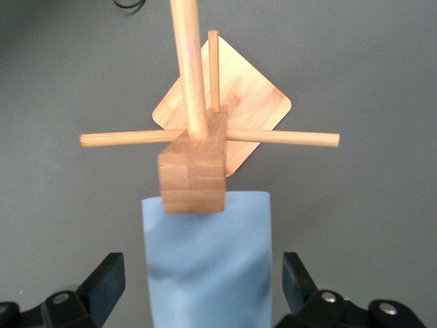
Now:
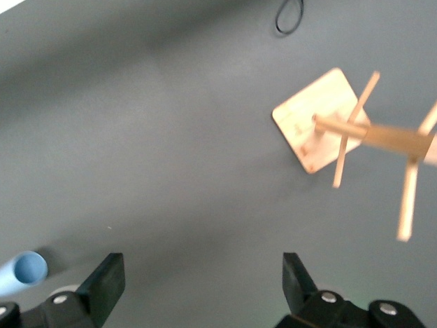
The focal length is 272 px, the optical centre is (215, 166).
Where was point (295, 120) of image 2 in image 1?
[184, 116]
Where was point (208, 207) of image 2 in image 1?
[122, 245]
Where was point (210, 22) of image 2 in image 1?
[38, 21]
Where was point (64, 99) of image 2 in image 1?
out of view
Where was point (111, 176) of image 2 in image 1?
[0, 236]
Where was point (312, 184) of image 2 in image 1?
[235, 189]
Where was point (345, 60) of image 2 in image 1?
[225, 20]
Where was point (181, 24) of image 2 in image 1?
[4, 34]
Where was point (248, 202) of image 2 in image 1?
hidden
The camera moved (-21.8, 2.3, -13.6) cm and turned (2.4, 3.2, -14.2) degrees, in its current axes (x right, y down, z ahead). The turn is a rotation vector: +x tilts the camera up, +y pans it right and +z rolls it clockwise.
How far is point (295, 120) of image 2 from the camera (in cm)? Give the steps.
In image 1: (184, 116)
Lens distortion: small
Without the rotation = (184, 116) rotated by (-2.4, -3.2, 14.2) degrees = (181, 119)
Shift in x = 181 - 295 = -114 px
Pixels from centre = 181 - 215 = -34 px
Depth = (focal length × move right - pixels from centre × move ahead) / shift = (272 × (-21.8) - (-34) × (-13.6)) / (-114) = (-5929.6 - 462.4) / (-114) = -6392 / (-114) = 56.1 cm
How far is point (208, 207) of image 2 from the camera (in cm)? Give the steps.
In image 1: (122, 245)
Lens distortion: small
Without the rotation = (122, 245) rotated by (-2.4, -3.2, 14.2) degrees = (85, 231)
Shift in x = 85 - 208 = -123 px
Pixels from centre = 85 - 215 = -130 px
Depth = (focal length × move right - pixels from centre × move ahead) / shift = (272 × (-21.8) - (-130) × (-13.6)) / (-123) = (-5929.6 - 1768) / (-123) = -7697.6 / (-123) = 62.6 cm
